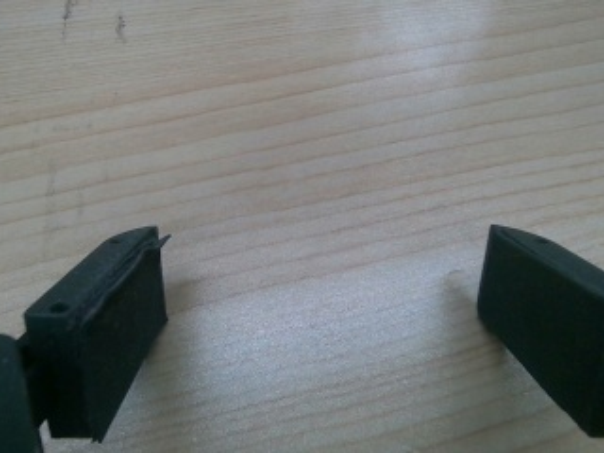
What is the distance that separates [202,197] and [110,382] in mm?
65

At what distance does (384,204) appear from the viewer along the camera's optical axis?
12.2 centimetres

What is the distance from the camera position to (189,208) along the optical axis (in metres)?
0.119

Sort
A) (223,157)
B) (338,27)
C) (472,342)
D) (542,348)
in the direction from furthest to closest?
(338,27) > (223,157) > (472,342) > (542,348)

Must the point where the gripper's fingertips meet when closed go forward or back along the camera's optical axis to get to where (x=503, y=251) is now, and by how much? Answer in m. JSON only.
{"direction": "back", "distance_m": 0.027}

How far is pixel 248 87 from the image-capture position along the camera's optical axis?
142 millimetres

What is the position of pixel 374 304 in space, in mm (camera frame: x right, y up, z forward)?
(19, -20, 108)

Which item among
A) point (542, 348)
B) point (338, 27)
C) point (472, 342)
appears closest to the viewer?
point (542, 348)

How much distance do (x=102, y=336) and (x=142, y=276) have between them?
0.054 ft

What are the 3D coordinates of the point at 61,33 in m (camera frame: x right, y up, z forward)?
(-0.093, 0.075, 0.152)

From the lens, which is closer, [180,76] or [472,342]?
[472,342]

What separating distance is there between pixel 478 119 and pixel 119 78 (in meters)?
0.124

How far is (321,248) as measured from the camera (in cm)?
11.5

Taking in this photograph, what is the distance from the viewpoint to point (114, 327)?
0.067m

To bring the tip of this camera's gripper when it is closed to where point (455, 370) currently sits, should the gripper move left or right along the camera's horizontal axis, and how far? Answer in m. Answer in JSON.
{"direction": "right", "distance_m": 0.034}

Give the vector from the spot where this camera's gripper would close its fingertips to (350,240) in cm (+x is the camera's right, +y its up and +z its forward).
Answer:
(1.0, 0.4, 0.2)

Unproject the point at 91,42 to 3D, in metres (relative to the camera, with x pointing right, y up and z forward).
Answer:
(-0.080, 0.070, 0.150)

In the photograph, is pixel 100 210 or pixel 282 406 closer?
pixel 282 406

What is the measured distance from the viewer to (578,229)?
12.0 centimetres

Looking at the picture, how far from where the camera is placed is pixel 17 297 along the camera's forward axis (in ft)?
0.341

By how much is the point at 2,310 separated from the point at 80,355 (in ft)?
0.213

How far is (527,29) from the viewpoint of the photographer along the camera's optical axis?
16.0 cm

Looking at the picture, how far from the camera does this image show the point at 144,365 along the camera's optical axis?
9.8 cm

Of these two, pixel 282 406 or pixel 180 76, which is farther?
pixel 180 76

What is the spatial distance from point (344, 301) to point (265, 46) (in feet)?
0.328

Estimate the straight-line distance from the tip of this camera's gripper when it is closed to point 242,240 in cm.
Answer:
2.0

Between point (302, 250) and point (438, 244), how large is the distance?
3.8 cm
